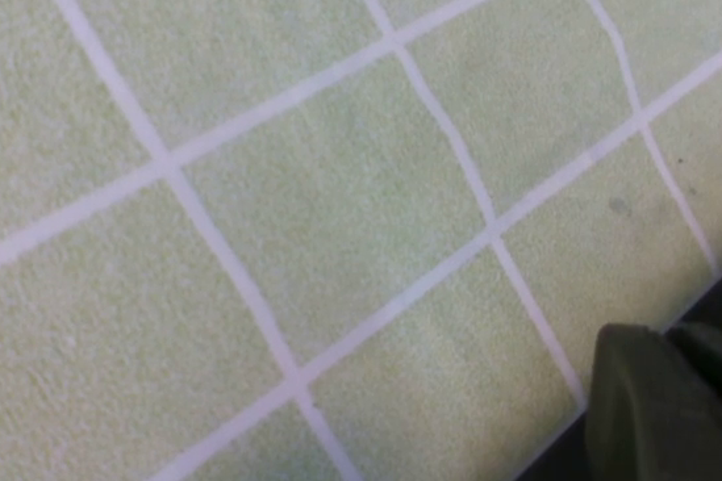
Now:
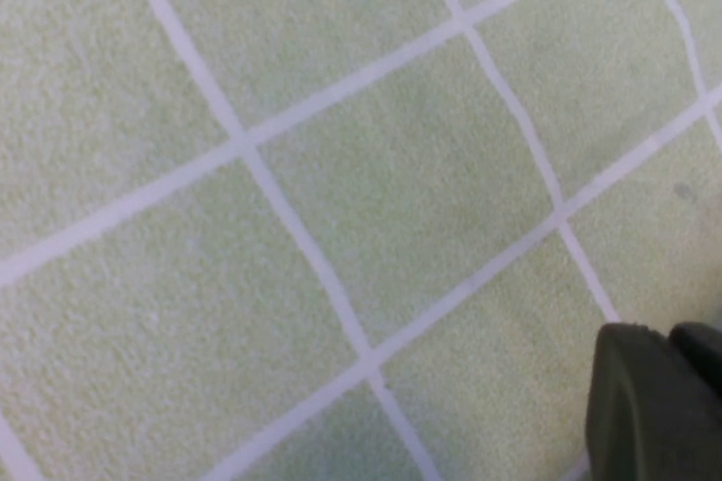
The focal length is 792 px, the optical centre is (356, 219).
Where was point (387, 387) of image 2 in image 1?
[315, 405]
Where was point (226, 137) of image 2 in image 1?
[149, 158]
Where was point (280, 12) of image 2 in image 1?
[206, 33]
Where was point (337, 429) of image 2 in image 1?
[263, 449]
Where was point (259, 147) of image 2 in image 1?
[183, 168]
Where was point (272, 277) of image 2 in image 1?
[196, 298]
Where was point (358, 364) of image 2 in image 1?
[284, 384]
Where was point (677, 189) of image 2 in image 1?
[612, 204]
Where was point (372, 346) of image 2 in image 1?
[299, 365]
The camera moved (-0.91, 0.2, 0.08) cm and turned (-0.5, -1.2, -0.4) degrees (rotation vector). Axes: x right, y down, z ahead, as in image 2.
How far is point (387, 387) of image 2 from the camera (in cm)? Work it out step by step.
Same point in image 1: (315, 405)
Lens distortion: small
With the camera's turn undone = (315, 405) rotated by (0.5, 1.2, 0.4) degrees = (330, 397)
Parallax in x = 330 − 387 = -57 px
Pixels from centre = 330 − 356 = -26 px
Depth = (focal length × move right − pixels from centre × move ahead) ÷ parallax = (792 × (-0.91) − (-26) × 0.08) ÷ (-57) = (-720.72 − (-2.08)) ÷ (-57) = -718.64 ÷ (-57) = 12.6 cm
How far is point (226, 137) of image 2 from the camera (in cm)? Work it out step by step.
Same point in image 1: (149, 158)
Lens distortion: small
With the camera's turn undone = (149, 158) rotated by (0.5, 1.2, 0.4) degrees = (167, 150)
Parallax in x = 167 − 226 = -59 px
Pixels from centre = 167 − 356 = -189 px
Depth = (focal length × move right − pixels from centre × move ahead) ÷ parallax = (792 × (-0.91) − (-189) × 0.08) ÷ (-59) = (-720.72 − (-15.12)) ÷ (-59) = -705.6 ÷ (-59) = 12.0 cm
